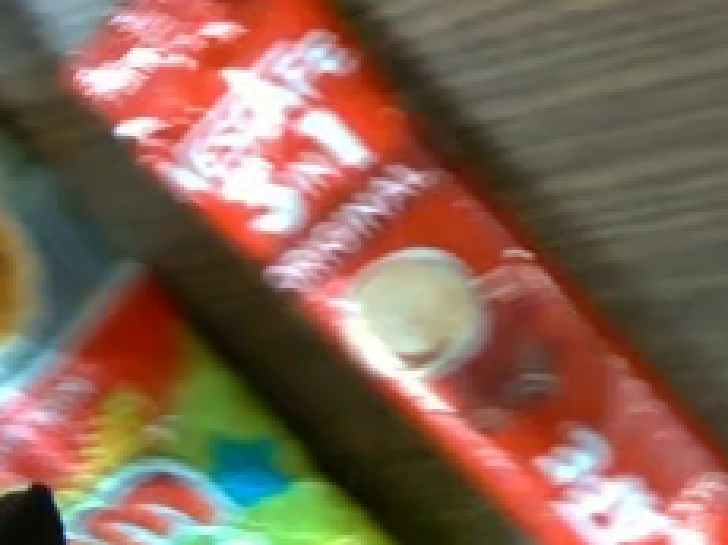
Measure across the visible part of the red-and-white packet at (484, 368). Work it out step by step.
Actual size ≈ 2.8 cm
Endpoints: (423, 425), (573, 289)
Size in the image = sqrt((573 - 423)^2 + (425 - 289)^2) = 202 px
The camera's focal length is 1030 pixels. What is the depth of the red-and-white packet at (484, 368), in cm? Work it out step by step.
Distance = focal length * actual size / size in the image = 1030 * 2.8 / 202 = 14.3 cm
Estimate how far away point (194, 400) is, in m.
0.133
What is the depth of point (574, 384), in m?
0.137
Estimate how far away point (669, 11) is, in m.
0.125
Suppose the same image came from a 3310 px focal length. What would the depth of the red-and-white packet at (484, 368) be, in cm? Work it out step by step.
Distance = focal length * actual size / size in the image = 3310 * 2.8 / 202 = 45.9 cm
